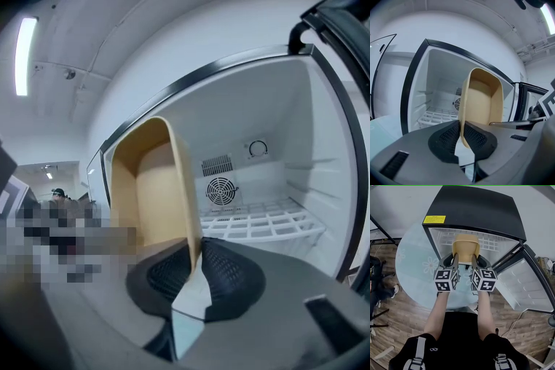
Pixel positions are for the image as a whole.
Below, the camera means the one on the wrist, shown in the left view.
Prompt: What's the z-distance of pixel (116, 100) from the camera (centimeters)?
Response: I'd estimate 112.3 cm.

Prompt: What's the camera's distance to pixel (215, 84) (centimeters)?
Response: Around 8.8 cm.

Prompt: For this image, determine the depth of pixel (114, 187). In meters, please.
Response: Depth: 0.147 m.

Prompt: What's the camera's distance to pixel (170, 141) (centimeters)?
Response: Close to 14.1 cm.

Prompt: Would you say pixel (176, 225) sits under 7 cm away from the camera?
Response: no

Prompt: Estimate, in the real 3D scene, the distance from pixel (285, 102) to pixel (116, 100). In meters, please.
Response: The distance is about 1.780 m.

